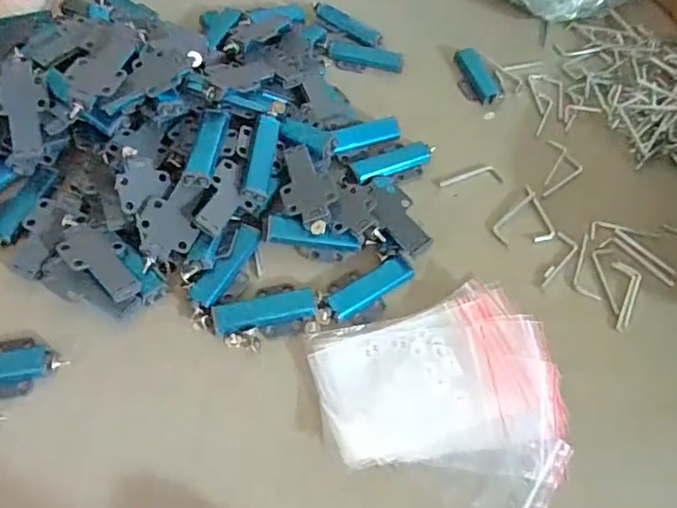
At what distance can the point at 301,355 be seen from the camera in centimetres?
39.7

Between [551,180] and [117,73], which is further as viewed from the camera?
[551,180]

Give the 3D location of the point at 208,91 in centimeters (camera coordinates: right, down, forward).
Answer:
(-10.6, -13.4, 45.3)

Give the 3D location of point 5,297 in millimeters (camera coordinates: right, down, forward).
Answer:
(-246, 32, 402)

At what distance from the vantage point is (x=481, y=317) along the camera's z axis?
0.41 metres

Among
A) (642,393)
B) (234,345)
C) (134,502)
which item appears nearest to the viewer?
(134,502)

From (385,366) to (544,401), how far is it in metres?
0.11

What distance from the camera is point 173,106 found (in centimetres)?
45.1

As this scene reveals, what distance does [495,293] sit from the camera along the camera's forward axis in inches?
17.02

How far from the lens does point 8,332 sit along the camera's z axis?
393mm

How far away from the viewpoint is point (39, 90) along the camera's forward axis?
1.448 feet

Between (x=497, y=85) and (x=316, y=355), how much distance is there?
14.31 inches

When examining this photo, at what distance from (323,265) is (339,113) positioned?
0.516 ft

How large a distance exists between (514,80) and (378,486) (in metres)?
0.44

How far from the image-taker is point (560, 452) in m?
0.37

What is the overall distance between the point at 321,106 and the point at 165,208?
0.18 m

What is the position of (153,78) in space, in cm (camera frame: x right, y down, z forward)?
(-15.0, -14.2, 44.5)

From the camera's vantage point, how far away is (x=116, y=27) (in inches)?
18.35

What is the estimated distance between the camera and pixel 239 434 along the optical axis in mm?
376

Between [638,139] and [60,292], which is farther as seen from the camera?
[638,139]

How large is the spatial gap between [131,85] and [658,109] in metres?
0.49

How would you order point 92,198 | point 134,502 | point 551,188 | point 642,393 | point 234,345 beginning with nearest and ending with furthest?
point 134,502 → point 234,345 → point 92,198 → point 551,188 → point 642,393

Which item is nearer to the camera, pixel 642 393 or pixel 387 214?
pixel 387 214
